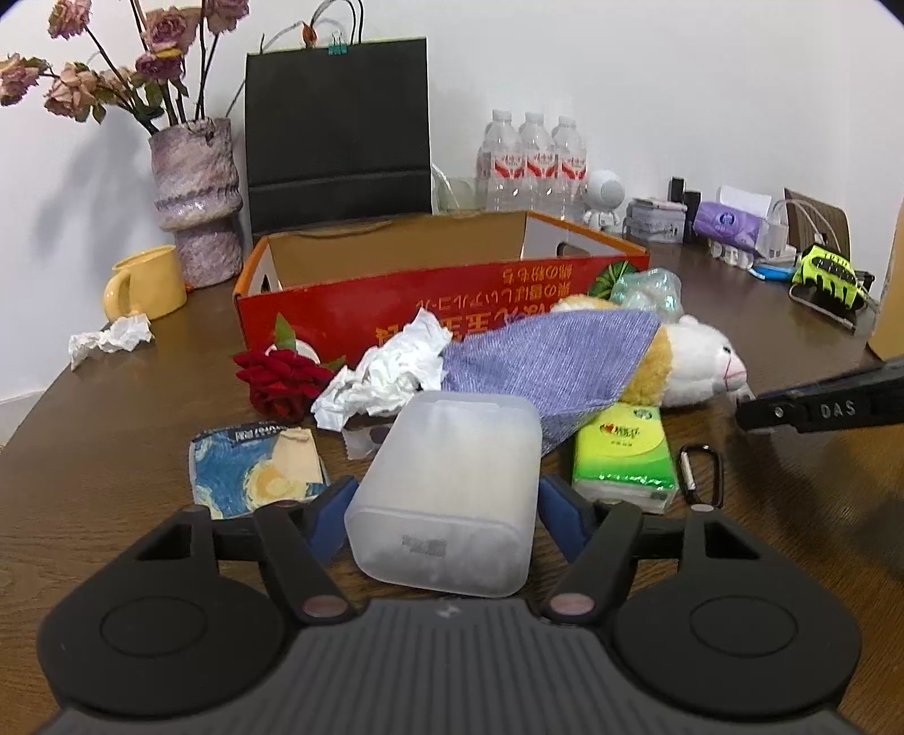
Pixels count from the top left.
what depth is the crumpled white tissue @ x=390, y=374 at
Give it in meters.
0.234 m

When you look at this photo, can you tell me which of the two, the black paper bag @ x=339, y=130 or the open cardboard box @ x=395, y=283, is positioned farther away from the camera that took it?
the black paper bag

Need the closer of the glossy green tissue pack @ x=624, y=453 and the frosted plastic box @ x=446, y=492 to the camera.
the frosted plastic box

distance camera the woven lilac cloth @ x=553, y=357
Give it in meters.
0.225 m

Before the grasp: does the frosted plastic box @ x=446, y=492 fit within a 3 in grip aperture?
yep

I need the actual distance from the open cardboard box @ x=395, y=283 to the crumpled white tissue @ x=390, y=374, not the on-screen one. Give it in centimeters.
6.9 cm

